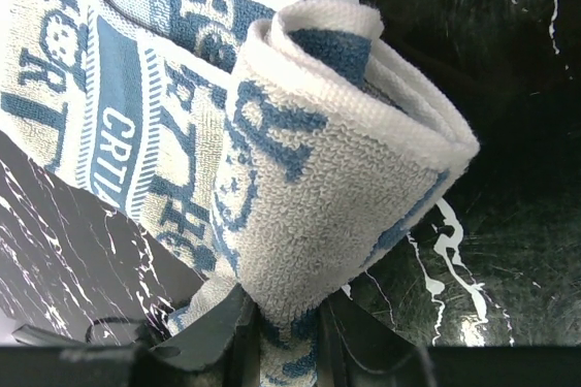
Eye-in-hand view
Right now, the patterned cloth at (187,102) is 3.1 inches from the gripper tips.
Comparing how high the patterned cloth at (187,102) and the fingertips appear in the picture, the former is higher.
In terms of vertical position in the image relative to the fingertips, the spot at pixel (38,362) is further down.
